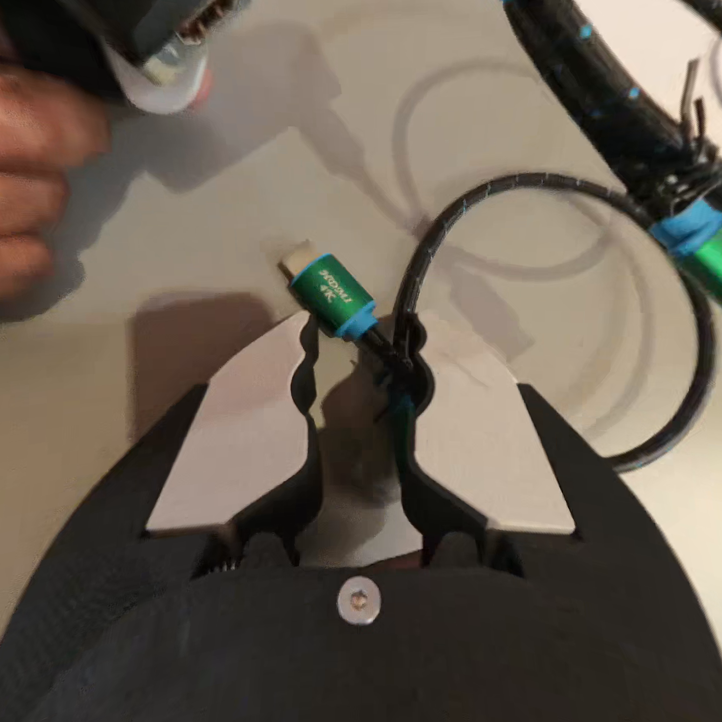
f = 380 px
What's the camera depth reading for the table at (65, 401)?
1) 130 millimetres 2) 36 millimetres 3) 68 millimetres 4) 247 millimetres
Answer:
1
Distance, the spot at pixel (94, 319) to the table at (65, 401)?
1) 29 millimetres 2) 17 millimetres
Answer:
1
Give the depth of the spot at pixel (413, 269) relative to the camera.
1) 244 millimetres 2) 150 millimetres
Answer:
2
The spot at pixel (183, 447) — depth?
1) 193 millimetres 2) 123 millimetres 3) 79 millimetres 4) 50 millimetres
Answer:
3
